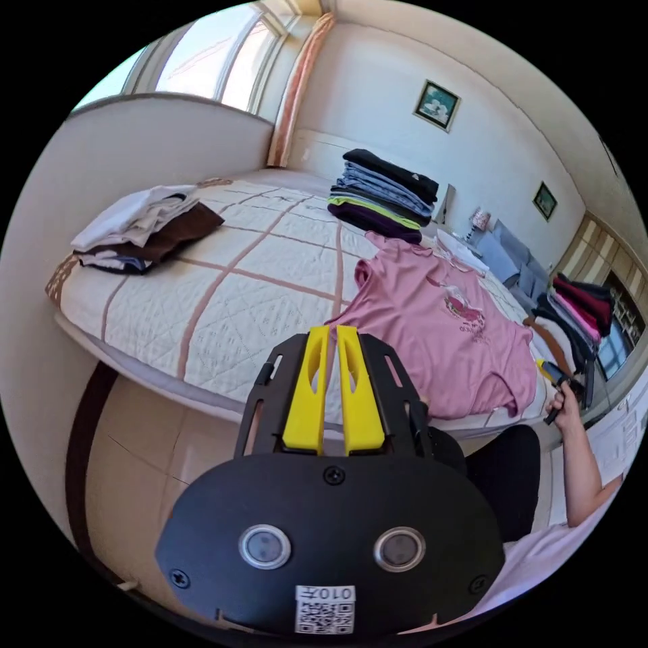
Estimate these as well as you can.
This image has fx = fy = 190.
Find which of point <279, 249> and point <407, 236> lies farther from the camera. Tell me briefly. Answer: From the camera's viewpoint, the farther of point <279, 249> and point <407, 236> is point <407, 236>.
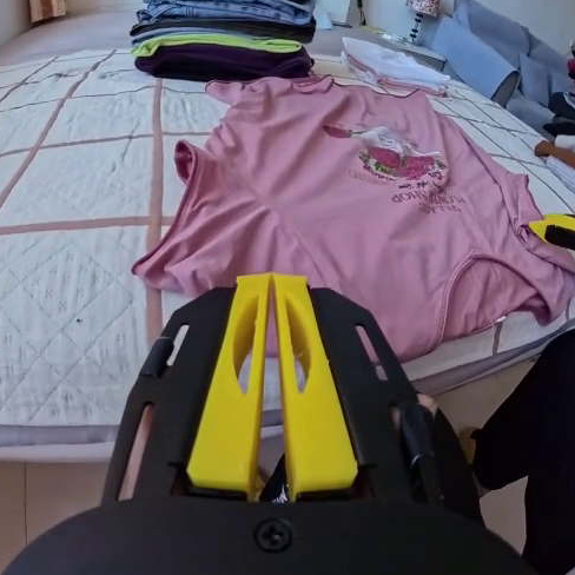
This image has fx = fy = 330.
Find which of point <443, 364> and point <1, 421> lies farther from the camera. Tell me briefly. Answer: From the camera's viewpoint, the farther of point <443, 364> and point <1, 421> is point <443, 364>.
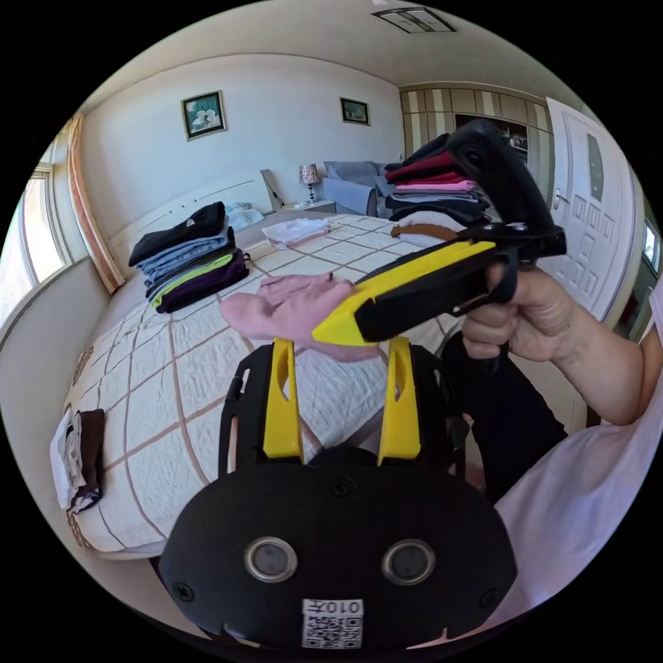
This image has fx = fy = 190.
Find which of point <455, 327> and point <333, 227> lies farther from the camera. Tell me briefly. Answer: From the camera's viewpoint, the farther of point <455, 327> and point <333, 227> is point <333, 227>.
